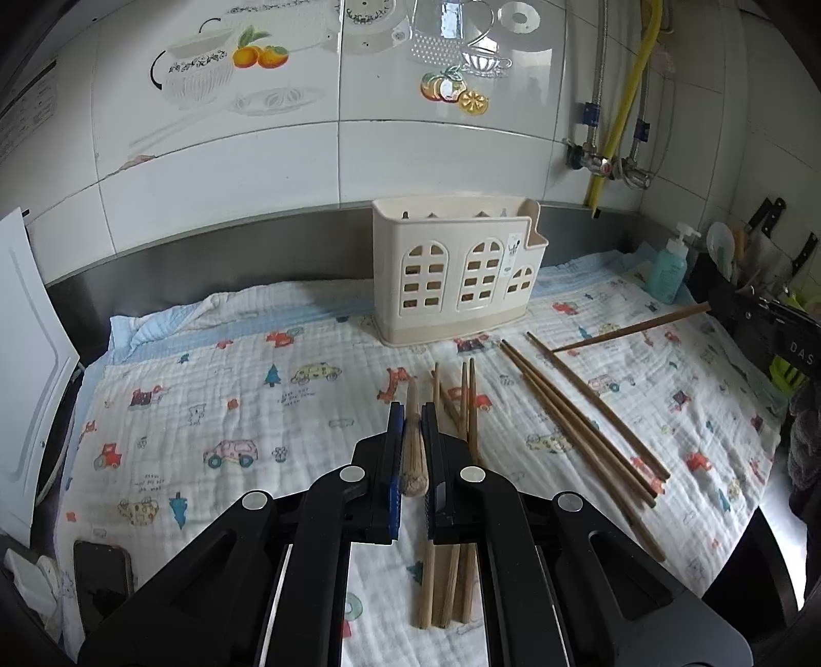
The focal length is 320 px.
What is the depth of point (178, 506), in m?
0.170
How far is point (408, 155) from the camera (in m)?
0.361
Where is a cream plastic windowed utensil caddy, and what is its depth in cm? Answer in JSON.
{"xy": [457, 265], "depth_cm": 29.3}
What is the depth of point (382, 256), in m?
0.281
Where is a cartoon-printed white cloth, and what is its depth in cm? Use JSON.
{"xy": [223, 397], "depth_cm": 26.4}
